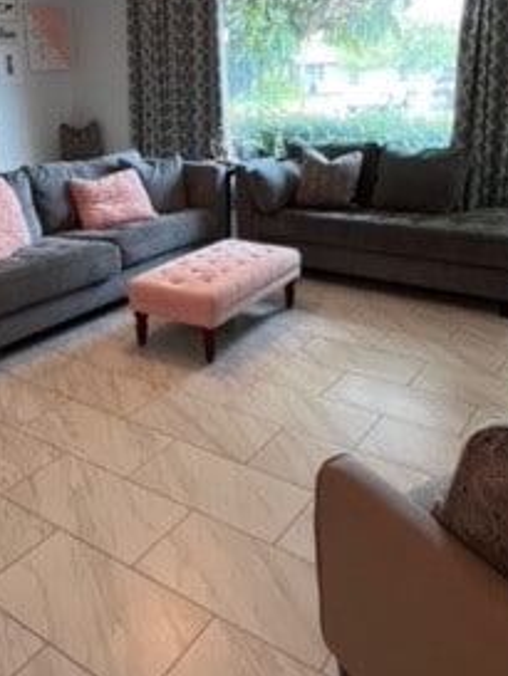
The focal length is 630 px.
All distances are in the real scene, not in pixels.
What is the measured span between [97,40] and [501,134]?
3.82m

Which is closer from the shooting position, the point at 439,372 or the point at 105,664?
the point at 105,664

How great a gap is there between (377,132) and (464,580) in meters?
4.09

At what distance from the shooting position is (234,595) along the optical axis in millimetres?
1830

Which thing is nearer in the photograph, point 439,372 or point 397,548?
point 397,548

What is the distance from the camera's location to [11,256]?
311cm

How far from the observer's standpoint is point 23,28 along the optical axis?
5.23 metres

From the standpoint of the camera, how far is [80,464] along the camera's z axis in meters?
2.33

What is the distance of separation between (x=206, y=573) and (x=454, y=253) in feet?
7.79

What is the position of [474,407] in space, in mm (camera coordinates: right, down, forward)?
(878, 239, 2684)

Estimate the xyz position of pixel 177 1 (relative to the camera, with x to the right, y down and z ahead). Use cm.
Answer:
(-66, -292, 494)

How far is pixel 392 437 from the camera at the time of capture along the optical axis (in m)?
2.49

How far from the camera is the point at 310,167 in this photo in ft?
13.7

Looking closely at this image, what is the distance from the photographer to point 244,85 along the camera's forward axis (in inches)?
200

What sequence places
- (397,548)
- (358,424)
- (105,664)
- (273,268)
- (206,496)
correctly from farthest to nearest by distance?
(273,268) > (358,424) > (206,496) > (105,664) > (397,548)

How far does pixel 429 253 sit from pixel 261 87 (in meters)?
2.33

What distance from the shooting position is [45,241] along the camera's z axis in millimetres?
3378

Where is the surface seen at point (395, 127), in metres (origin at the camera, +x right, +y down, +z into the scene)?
(1.06, -1.61, 4.55)

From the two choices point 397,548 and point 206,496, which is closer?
point 397,548

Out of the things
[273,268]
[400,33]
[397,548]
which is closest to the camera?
[397,548]

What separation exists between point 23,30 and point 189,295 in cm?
392

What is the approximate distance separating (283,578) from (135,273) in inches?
85.9

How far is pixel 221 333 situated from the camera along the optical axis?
11.0 feet
